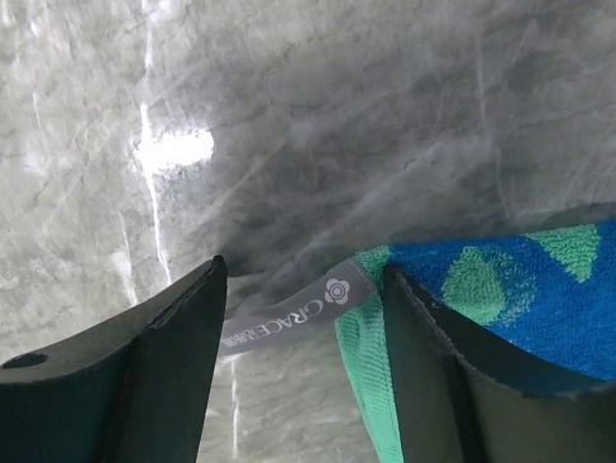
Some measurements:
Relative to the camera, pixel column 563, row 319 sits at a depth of 15.0 cm.
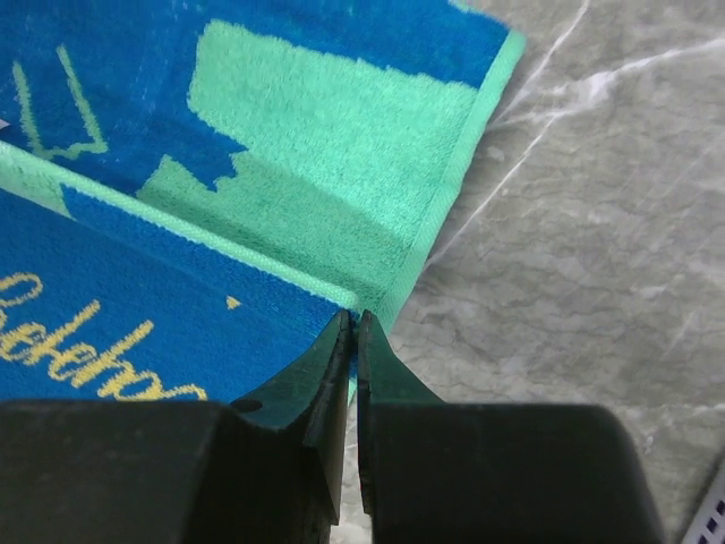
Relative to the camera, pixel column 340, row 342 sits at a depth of 11.5 cm.
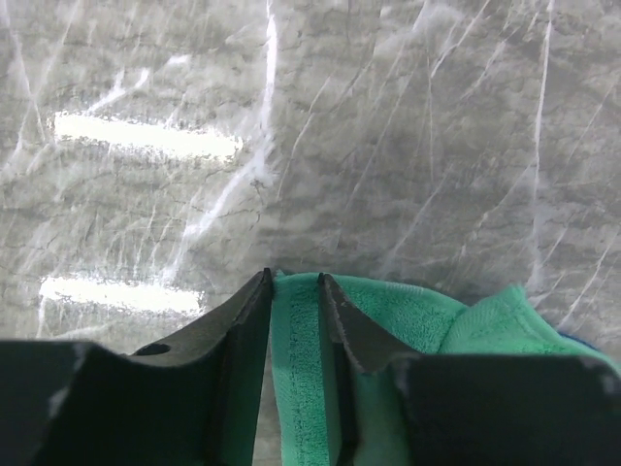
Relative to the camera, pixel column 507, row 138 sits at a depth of 15.2 cm.
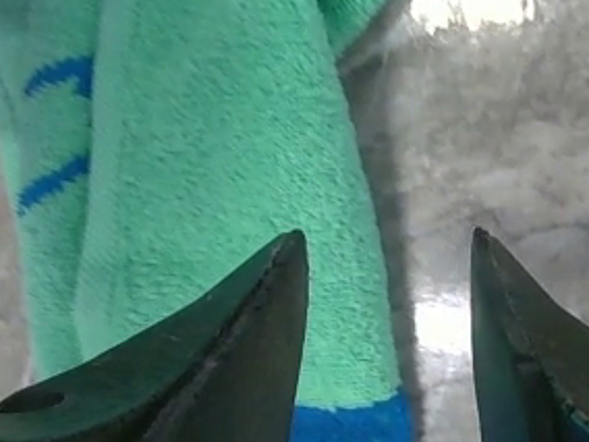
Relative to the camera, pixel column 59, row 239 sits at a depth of 21.2 cm.
